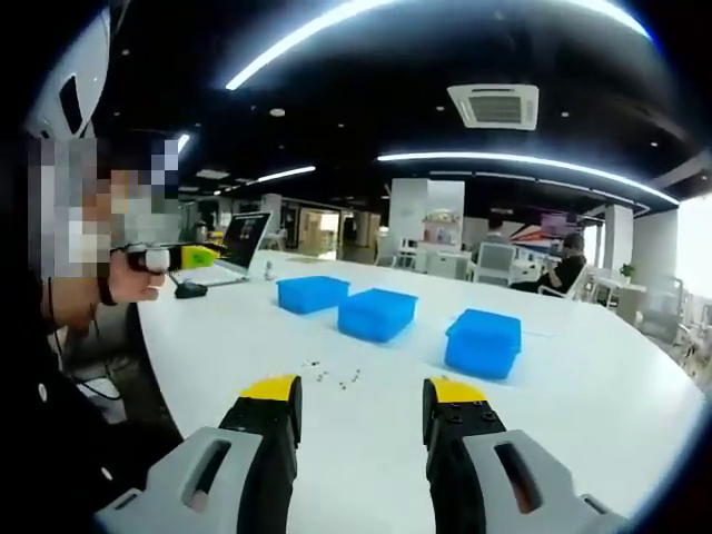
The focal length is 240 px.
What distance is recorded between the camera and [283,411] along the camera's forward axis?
75 millimetres

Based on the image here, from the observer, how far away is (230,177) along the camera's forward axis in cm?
423.5

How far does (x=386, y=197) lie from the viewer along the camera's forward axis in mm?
4121

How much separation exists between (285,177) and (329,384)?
4743 mm

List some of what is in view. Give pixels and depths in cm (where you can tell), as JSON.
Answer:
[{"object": "dark mouse", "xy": [191, 290], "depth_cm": 50.2}, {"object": "laptop", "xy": [238, 245], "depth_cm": 83.0}, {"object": "white table", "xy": [577, 389]}]

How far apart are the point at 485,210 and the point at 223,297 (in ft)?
14.56

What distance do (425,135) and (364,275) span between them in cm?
269.1

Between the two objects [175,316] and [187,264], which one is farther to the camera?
[175,316]

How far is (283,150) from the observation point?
3688 millimetres

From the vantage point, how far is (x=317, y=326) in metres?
0.45

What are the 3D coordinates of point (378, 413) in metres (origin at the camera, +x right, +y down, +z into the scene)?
(0.020, 0.157, 0.224)

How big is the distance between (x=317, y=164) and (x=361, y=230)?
1572 millimetres

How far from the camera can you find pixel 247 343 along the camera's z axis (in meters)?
0.34

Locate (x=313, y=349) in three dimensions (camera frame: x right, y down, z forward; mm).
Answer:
(-75, 127, 357)

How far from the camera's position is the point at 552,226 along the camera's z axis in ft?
7.62

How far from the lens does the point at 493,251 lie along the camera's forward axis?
2.36 meters

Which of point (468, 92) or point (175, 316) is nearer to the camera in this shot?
point (175, 316)

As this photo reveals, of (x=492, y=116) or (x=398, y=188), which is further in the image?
(x=398, y=188)
